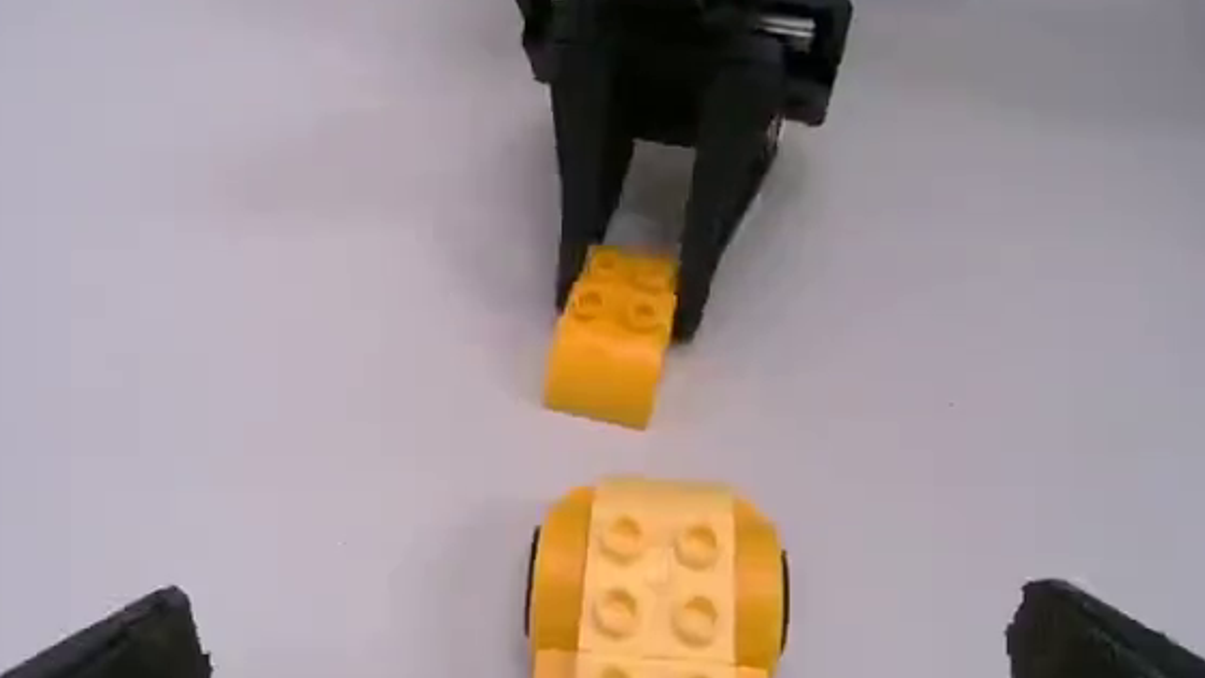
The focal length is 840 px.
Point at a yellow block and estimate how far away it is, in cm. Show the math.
Position in the image: (614, 334)
Opposite edges: (594, 418), (630, 257)
Apparent size = sqrt((630 - 594)^2 + (418 - 257)^2) = 165 px
True size: about 5.1 cm
Depth = focal length * true size / apparent size = 840 * 5.1 / 165 = 26.0 cm
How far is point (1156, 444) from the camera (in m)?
0.246
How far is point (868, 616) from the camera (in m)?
0.211
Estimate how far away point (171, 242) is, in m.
0.293
